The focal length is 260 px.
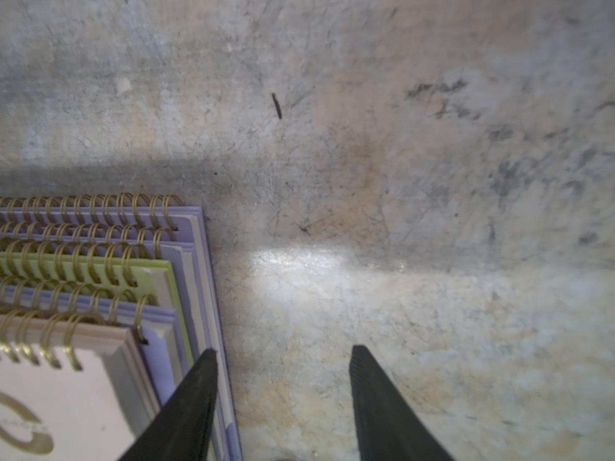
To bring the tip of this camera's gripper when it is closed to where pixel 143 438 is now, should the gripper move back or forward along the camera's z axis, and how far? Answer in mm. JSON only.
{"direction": "back", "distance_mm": 36}

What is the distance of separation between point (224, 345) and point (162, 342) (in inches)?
2.88

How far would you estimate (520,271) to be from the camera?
124mm

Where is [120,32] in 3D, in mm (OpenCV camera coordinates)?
(-79, -78, 98)

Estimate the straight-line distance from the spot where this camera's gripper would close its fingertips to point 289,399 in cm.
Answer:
8.5

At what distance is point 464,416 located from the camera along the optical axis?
0.156 meters

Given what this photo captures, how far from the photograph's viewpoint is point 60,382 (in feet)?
0.251

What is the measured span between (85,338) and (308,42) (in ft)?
0.405

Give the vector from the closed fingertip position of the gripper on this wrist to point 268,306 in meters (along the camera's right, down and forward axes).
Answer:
(-0.012, -0.009, 0.045)

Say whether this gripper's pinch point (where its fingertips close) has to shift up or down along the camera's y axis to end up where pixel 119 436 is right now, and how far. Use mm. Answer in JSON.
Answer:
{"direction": "down", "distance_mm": 18}

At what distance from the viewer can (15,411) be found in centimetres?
8.6

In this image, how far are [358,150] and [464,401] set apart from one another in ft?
0.456

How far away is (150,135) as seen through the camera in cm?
11.3

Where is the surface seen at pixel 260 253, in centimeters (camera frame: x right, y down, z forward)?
(-2.5, 1.1, 13.0)

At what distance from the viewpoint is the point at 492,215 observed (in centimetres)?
11.6

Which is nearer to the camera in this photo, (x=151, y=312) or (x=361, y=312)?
(x=151, y=312)

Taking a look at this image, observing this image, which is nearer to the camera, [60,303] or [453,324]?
[60,303]

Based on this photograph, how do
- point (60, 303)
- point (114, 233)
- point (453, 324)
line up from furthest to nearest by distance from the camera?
1. point (453, 324)
2. point (114, 233)
3. point (60, 303)

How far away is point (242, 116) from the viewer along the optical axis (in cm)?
10.8

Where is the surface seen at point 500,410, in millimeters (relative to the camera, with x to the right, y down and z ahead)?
(101, 89, 152)

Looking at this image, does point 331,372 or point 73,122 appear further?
point 331,372

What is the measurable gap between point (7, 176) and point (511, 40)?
242mm

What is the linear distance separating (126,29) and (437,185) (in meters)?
0.144

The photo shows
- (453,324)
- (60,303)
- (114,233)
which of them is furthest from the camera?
(453,324)

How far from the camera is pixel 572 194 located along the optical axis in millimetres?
112

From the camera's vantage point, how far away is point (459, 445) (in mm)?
164

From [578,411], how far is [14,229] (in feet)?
0.942
